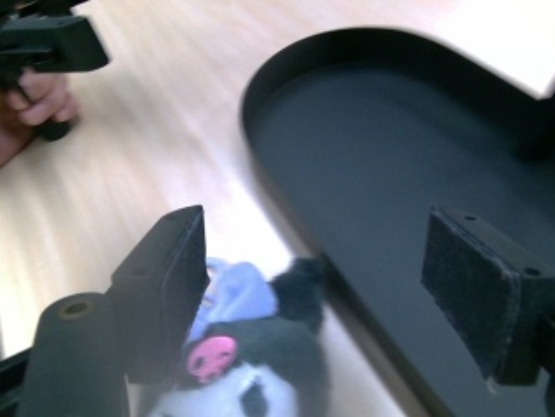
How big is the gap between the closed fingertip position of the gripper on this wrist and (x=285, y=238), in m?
0.10

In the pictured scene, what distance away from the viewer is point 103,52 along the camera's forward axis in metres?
0.17

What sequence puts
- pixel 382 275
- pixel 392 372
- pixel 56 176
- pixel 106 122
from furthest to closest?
pixel 106 122, pixel 56 176, pixel 382 275, pixel 392 372

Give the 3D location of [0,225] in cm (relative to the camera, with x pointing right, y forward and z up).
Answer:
(-17.5, 23.9, -1.0)

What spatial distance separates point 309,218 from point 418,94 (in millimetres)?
126

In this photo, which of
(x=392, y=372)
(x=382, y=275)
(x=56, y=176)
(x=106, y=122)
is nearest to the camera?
(x=392, y=372)

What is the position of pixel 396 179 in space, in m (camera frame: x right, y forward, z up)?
(0.071, 0.224, 0.017)

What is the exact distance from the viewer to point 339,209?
0.710ft

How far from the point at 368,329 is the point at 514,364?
109 millimetres

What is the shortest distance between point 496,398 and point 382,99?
19.0 cm

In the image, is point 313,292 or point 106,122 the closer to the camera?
point 313,292

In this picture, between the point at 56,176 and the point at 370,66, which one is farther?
the point at 370,66

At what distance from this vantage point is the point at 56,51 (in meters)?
0.17

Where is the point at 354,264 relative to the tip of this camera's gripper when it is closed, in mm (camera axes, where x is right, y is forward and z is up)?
(30, 84, -23)

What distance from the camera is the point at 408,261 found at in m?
0.20

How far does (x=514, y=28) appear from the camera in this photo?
11.73 inches

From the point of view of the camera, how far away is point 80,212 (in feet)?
0.78

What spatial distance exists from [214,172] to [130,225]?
0.197 ft

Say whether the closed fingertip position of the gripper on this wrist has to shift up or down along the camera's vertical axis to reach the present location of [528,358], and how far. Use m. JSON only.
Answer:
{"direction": "down", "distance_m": 0.021}

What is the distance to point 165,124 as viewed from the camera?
0.28 metres

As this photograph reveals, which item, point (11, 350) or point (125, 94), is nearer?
point (11, 350)

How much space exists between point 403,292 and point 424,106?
136mm

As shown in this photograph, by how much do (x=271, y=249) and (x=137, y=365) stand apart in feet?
0.46

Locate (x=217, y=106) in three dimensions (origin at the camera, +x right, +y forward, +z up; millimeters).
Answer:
(-44, 280, 75)

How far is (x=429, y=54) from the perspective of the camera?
251 mm

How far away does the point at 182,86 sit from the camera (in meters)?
0.30

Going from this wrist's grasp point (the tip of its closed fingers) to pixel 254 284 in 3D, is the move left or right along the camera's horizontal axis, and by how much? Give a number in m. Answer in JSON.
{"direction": "left", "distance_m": 0.020}
